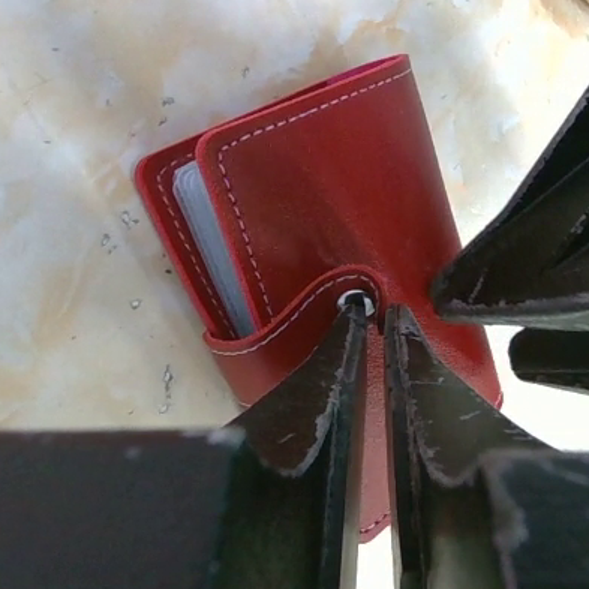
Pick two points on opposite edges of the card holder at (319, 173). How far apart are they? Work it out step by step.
Actual size ~ 6.9 cm
Edge pixels: (192, 301), (454, 226)
Size in pixels = sqrt((454 - 192)**2 + (301 - 226)**2) = 273 px
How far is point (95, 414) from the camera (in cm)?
14.2
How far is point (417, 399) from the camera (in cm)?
9.5
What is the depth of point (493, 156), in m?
0.22
